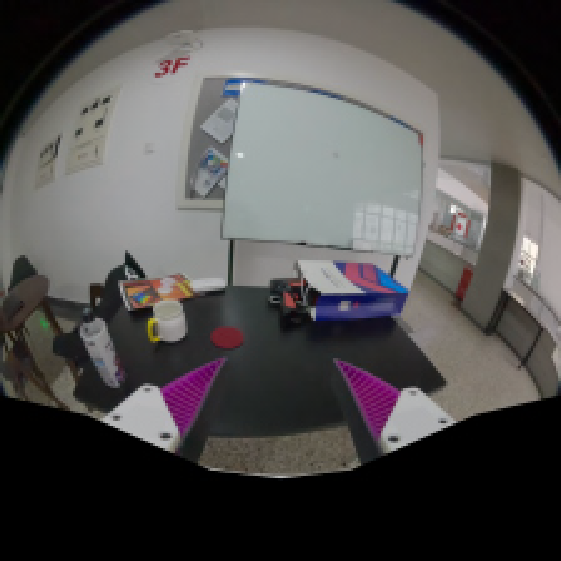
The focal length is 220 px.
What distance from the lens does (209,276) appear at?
1572mm

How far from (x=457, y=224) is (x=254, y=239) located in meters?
4.138

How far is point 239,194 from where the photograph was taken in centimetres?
98.8

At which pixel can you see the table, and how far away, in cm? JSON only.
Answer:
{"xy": [264, 351], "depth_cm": 54.1}

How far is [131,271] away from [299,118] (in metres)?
1.123

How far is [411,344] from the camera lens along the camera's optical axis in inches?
24.57

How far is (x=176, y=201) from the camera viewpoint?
4.268 ft

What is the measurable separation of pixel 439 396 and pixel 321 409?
1572 mm

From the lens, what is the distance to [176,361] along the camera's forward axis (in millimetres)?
453

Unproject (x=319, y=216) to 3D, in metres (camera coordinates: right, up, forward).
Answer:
(0.197, 0.325, 1.083)

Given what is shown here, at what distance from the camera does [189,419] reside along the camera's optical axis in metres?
0.080

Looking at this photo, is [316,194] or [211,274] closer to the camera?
[316,194]

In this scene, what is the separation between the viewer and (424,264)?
411.3 cm

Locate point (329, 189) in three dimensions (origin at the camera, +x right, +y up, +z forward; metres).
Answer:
(0.249, 0.468, 1.044)

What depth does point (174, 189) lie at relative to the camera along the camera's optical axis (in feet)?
4.165

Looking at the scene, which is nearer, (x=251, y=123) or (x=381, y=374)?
(x=381, y=374)

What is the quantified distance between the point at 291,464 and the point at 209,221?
156.9cm

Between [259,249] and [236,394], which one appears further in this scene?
[259,249]
